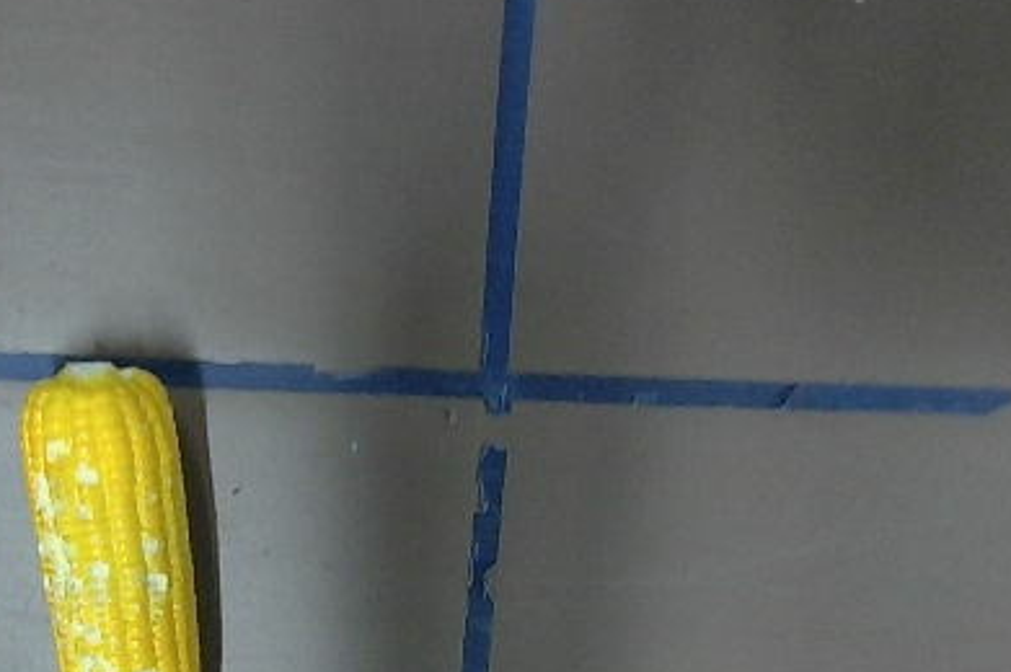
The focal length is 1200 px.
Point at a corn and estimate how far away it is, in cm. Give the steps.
Location: (99, 435)
Edges: (53, 627), (196, 606)
Apparent size = √((196 − 53)² + (627 − 606)²) = 145 px
True size ≈ 4.7 cm
Distance from the camera = focal length × true size ÷ apparent size = 1200 × 4.7 ÷ 145 = 38.9 cm
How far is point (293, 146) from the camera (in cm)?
39.5
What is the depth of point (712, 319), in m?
0.415
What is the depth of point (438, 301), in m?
0.410
